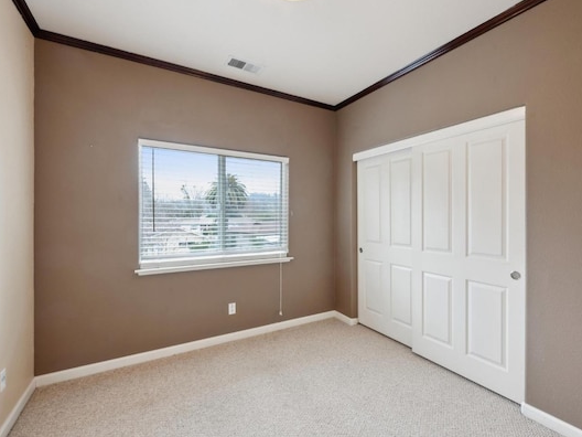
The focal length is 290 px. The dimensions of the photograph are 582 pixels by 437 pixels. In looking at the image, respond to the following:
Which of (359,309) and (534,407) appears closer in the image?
(534,407)

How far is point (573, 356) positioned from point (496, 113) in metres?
1.68

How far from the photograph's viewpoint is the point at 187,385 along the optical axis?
2.42 m

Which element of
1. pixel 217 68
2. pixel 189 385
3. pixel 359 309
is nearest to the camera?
pixel 189 385

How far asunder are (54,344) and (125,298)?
57 centimetres

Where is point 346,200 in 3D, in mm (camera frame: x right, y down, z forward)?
(719, -233, 3687)

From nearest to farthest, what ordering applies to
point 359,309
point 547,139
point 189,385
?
1. point 547,139
2. point 189,385
3. point 359,309

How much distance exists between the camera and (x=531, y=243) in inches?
75.0

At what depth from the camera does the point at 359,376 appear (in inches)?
97.0

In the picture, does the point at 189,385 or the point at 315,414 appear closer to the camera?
the point at 315,414

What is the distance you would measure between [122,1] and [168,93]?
2.82ft

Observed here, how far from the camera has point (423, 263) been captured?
9.03 feet

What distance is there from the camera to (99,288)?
2.65 m

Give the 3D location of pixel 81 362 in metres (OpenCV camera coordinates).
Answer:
(-1.75, 1.20, 2.59)

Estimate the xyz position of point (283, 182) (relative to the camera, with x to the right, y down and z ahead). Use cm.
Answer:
(-7, -44, 355)

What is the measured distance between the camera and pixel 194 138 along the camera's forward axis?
3.01 metres

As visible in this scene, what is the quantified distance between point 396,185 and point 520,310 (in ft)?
5.07

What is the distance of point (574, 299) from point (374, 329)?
203cm

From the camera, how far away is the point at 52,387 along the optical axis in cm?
244

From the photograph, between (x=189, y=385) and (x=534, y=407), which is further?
(x=189, y=385)

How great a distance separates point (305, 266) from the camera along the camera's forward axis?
146 inches

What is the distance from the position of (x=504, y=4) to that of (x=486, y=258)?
1814mm

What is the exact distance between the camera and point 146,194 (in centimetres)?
284
